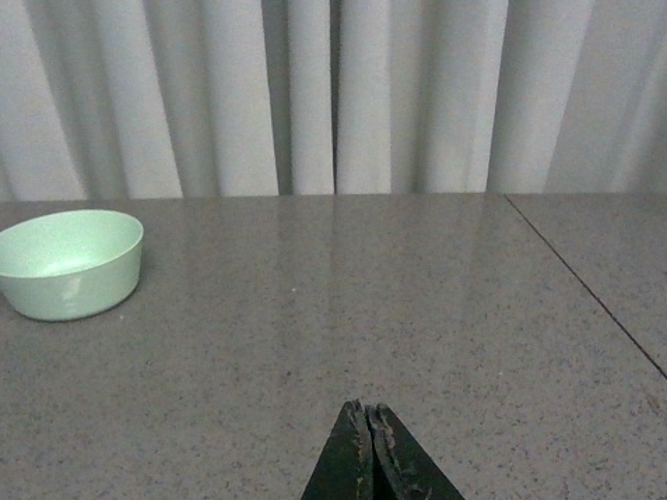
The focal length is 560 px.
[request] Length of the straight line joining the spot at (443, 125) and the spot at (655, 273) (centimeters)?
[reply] Around 25.8 centimeters.
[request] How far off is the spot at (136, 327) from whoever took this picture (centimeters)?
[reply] The depth is 38.6 centimeters.
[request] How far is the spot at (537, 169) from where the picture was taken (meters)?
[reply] 0.653 meters from the camera.
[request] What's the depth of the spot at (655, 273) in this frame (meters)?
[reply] 0.480 meters or so.
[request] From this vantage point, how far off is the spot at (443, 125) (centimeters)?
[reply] That's 62.1 centimeters.
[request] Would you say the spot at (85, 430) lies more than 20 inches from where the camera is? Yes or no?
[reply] No.
